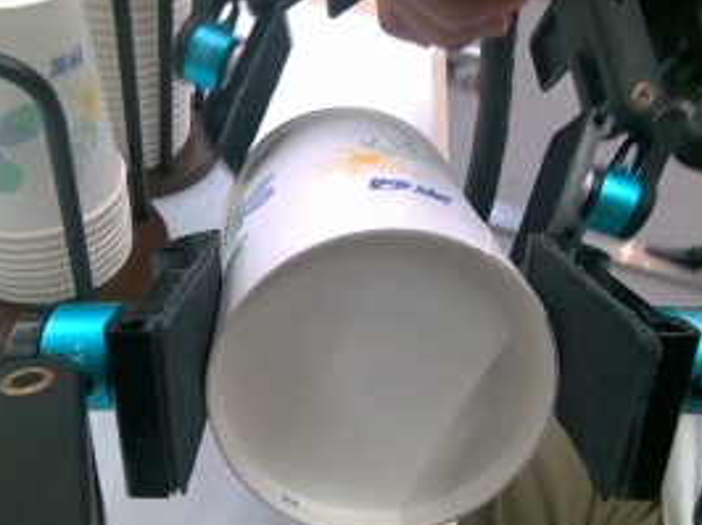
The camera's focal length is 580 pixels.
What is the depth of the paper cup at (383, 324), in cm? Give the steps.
True size ≈ 4.9 cm
Opposite edges: (223, 308), (553, 342)
Apparent size = √((553 - 223)² + (342 - 308)²) = 332 px
Depth = focal length × true size / apparent size = 580 × 4.9 / 332 = 8.6 cm
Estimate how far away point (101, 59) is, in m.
0.232
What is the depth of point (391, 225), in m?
0.078
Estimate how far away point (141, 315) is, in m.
0.077
